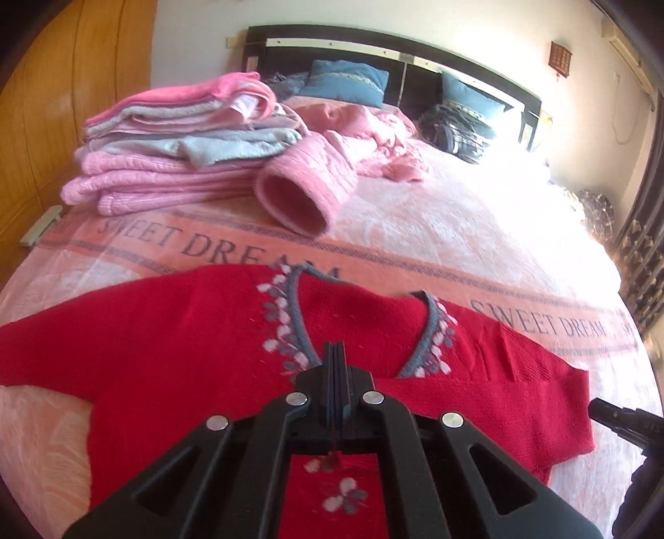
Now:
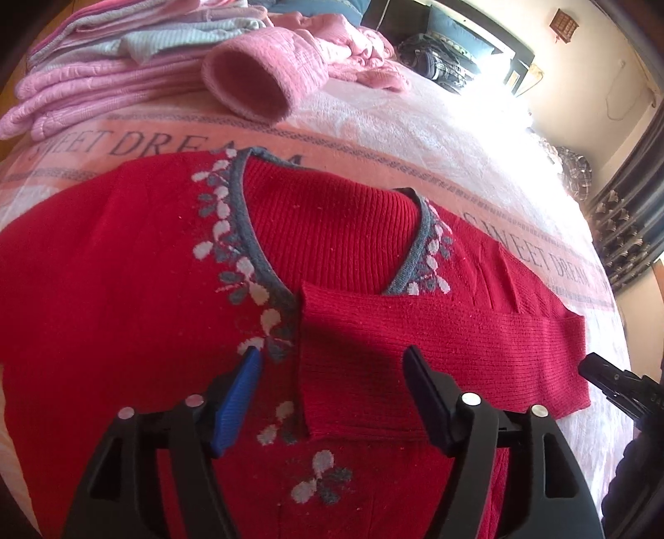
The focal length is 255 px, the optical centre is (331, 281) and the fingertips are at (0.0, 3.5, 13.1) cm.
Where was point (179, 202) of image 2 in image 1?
[249, 307]
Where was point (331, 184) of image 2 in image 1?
[360, 297]
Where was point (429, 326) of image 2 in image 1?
[429, 399]
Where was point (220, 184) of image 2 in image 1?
[280, 296]
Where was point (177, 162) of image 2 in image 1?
[244, 273]
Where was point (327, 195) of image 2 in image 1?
[358, 306]
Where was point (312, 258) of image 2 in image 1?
[347, 353]
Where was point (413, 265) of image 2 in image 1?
[420, 354]
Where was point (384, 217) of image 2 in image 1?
[399, 320]
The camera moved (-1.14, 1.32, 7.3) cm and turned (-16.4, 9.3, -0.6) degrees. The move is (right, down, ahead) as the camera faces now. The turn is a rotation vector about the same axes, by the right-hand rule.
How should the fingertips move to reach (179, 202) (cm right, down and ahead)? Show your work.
Match in image 1: (249, 307)
Lens distortion: too large to triangulate
Depth by eye ≈ 14.9 cm
Right of the camera ≈ -10.6 cm
Down from the camera ≈ -5.6 cm
From the fingertips = (right, down, depth) - fingertips = (-10.6, -5.6, 14.9) - (0.0, 3.5, 13.1) = (-10.6, -9.1, 1.8) cm
Between the fingers? no
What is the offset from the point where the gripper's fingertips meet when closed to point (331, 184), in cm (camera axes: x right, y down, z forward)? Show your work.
Match in image 1: (360, 297)
Lens distortion: too large to triangulate
Depth by eye ≈ 17.5 cm
Right of the camera ≈ 0.0 cm
Down from the camera ≈ -7.1 cm
From the fingertips = (right, down, depth) - fingertips = (0.0, -7.1, 17.5) - (0.0, 3.5, 13.1) = (0.0, -10.6, 4.4) cm
Between the fingers? no
